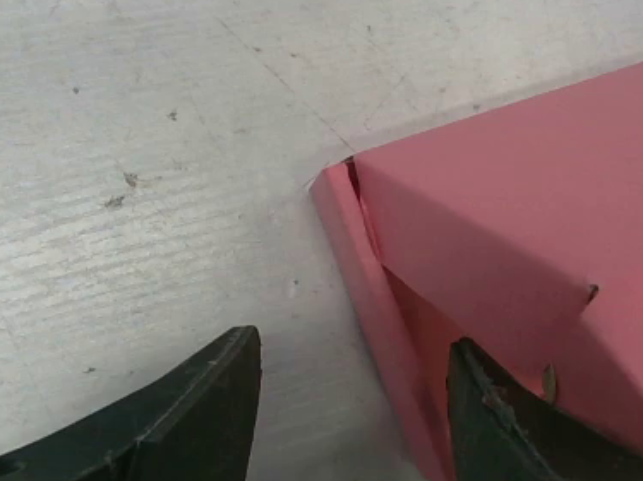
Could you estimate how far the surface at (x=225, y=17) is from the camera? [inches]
7.1 in from the camera.
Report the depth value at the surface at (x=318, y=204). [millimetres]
I'd say 177 mm.
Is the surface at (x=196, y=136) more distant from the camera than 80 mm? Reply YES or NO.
YES
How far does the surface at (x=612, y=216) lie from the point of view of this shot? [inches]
4.4 in, roughly.
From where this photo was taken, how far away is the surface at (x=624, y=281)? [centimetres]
It's 9.4 cm away.
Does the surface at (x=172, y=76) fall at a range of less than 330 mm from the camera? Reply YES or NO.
YES
